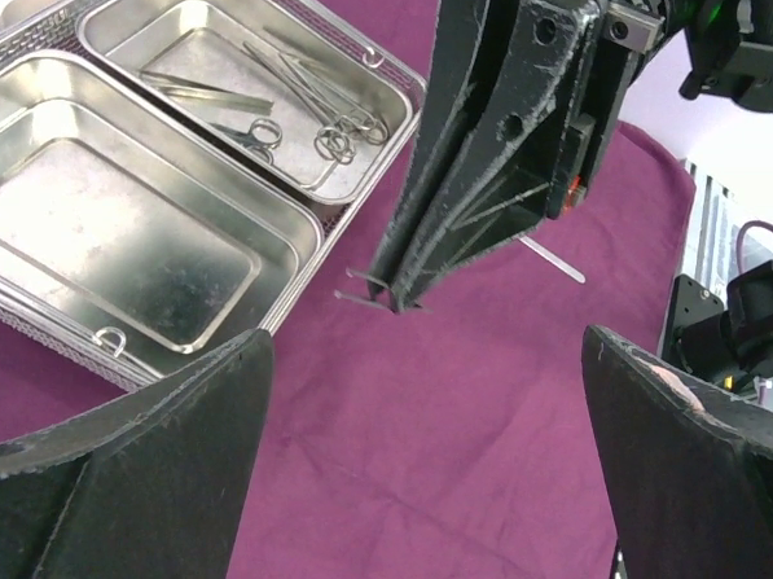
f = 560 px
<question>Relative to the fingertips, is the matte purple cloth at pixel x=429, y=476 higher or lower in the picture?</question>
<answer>Lower</answer>
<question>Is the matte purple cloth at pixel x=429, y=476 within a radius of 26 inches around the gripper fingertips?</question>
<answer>Yep</answer>
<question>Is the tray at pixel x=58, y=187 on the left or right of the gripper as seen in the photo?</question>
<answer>left</answer>
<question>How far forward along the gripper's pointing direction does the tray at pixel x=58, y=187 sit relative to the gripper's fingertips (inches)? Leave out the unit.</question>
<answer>8.3</answer>
